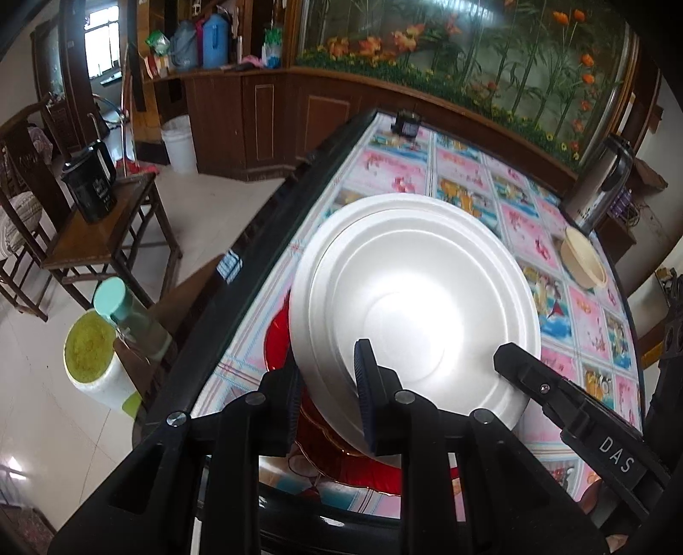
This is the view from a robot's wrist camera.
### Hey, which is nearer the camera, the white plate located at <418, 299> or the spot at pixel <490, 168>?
The white plate located at <418, 299>.

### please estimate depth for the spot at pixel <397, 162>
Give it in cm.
44.4 cm.

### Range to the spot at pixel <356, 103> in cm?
112.9 cm.

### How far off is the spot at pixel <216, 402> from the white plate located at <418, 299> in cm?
17.4 cm.

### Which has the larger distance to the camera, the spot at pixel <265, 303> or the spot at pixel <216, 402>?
The spot at pixel <265, 303>.

